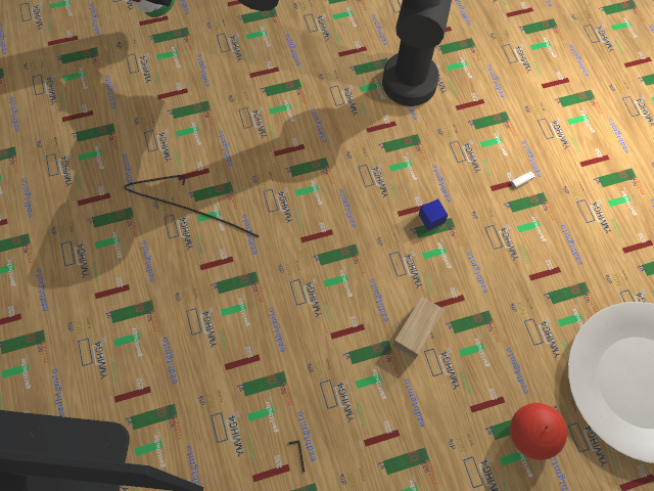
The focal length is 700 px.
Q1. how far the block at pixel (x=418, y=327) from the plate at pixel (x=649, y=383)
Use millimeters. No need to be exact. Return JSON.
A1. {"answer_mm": 366}

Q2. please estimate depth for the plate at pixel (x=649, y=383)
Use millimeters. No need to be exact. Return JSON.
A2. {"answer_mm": 1065}

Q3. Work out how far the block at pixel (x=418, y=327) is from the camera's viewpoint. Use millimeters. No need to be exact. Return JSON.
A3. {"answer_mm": 1063}

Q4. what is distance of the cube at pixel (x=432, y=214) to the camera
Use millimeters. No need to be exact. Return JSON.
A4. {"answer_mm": 1136}

